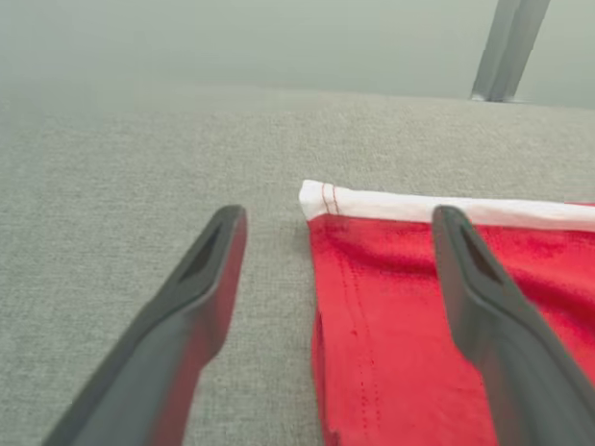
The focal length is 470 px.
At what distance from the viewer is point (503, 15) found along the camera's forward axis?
0.62 meters

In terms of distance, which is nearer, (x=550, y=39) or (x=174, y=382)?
(x=174, y=382)

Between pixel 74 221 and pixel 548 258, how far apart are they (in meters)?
0.23

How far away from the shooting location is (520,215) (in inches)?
8.08

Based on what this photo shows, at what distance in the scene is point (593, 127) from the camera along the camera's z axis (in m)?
0.37

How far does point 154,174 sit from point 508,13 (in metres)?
0.57

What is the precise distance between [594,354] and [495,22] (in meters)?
0.58

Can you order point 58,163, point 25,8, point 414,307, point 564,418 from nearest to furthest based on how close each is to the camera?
1. point 564,418
2. point 414,307
3. point 58,163
4. point 25,8

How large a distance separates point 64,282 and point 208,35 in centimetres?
49.8

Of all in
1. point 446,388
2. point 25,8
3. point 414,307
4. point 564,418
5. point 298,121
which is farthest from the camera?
point 25,8

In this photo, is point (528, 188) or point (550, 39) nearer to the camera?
point (528, 188)

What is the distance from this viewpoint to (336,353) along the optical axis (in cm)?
17.5

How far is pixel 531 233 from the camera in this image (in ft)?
0.68

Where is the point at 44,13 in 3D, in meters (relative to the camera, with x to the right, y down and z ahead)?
(-0.329, -0.272, 0.603)

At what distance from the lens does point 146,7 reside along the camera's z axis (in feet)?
1.97

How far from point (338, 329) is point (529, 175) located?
0.19 metres

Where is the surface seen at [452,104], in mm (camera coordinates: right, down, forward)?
(135, -104, 400)

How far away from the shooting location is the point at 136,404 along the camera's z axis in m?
0.07

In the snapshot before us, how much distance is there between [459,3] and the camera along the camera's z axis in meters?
0.61

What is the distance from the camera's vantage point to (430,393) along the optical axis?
0.544ft

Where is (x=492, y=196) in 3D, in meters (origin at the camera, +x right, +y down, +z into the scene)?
(0.117, -0.016, 0.277)

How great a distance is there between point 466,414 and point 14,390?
16.3 cm

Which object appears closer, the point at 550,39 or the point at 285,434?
the point at 285,434
